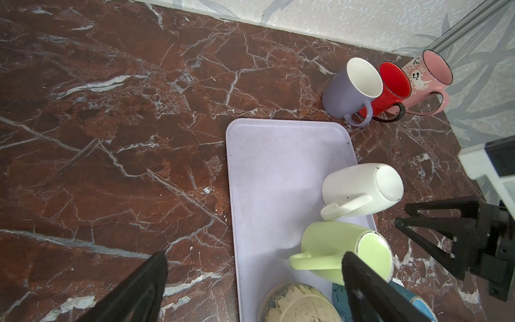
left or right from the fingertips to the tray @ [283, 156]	Right.
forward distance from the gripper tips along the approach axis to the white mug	15.7 cm.
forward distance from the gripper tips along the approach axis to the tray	24.7 cm.
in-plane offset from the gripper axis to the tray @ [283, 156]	5.4 cm right / 5.9 cm down.
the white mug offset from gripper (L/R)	15.8 cm right.
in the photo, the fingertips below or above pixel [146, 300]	Above.
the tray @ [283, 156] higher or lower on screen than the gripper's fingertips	Higher.
